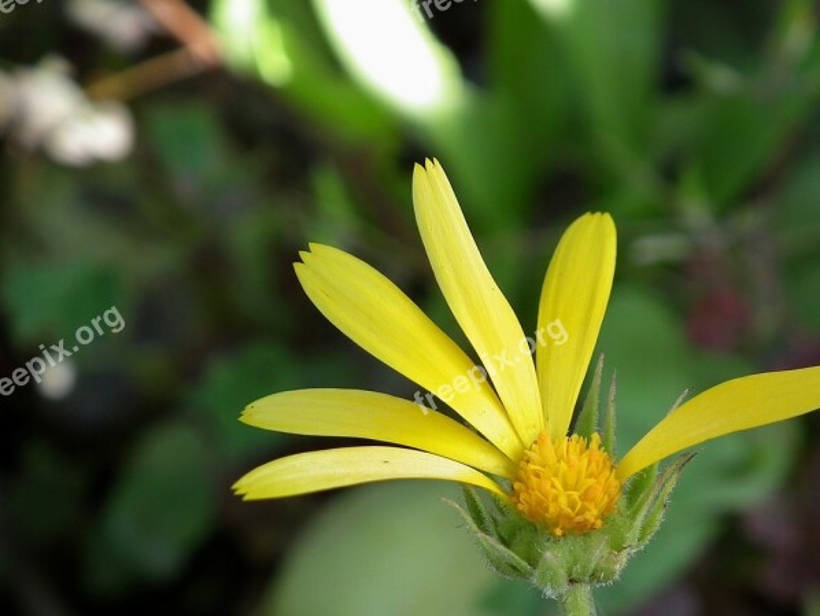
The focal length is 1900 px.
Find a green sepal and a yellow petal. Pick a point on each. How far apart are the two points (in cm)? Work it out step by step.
Green sepal: at (654, 504), depth ≈ 15.6 cm
Yellow petal: at (477, 298), depth ≈ 16.1 cm
Gap in the image plane ≈ 2.3 cm
Depth gap = 16.1 - 15.6 = 0.5 cm
Total distance = √(gap in the image plane² + depth gap²) = √(2.3² + 0.5²) = 2.4 cm
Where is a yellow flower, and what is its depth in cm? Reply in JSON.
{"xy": [514, 391], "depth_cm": 16.3}
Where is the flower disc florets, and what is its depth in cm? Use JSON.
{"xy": [567, 484], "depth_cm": 15.5}
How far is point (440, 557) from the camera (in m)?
0.235
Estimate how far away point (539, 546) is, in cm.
15.5
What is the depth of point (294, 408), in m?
0.154
